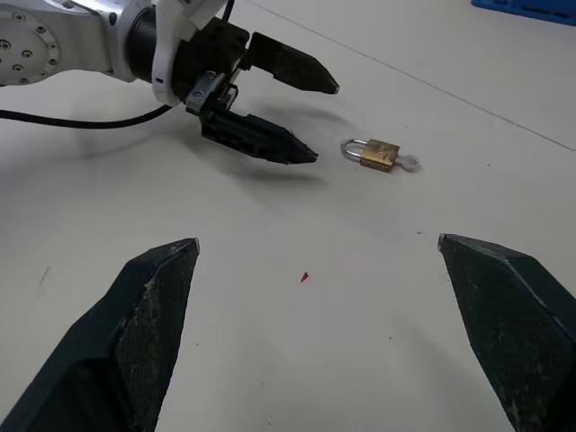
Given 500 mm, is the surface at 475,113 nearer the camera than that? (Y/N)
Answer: Y
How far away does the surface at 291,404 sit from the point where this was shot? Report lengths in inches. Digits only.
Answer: 5.8
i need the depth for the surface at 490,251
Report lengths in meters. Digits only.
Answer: 0.080
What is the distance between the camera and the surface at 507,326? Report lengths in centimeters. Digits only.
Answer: 7.2
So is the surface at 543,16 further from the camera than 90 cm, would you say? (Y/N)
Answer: N
